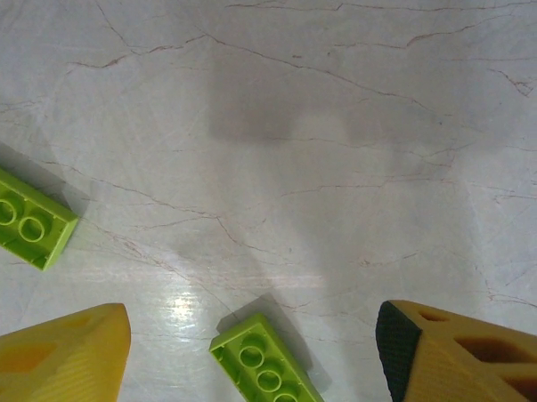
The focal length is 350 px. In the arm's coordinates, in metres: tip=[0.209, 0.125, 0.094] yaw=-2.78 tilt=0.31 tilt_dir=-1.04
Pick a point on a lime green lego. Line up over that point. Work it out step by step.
Lime green lego: pixel (9, 213)
Spot straight below the gripper: (261, 234)
Offset right in the picture: about -0.127 m
Offset up in the picture: about 0.012 m
Picture right, in the arm's axes = (cos(yaw), sin(yaw)) = (cos(-2.78), sin(-2.78)) = (-0.935, -0.354)
Picture up, in the arm's axes = (-sin(yaw), cos(yaw)) = (0.354, -0.935)
Move = offset right * picture right + offset up * picture up = -0.127 * (-0.935, -0.354) + 0.012 * (0.354, -0.935) = (0.123, 0.034) m
Goal = tip + move = (0.209, 0.125) + (0.123, 0.034) = (0.332, 0.159) m
Length of the move = sqrt(0.123^2 + 0.034^2) = 0.128 m
Lined up before moving (within 0.02 m)? 0.128 >= 0.02, so no
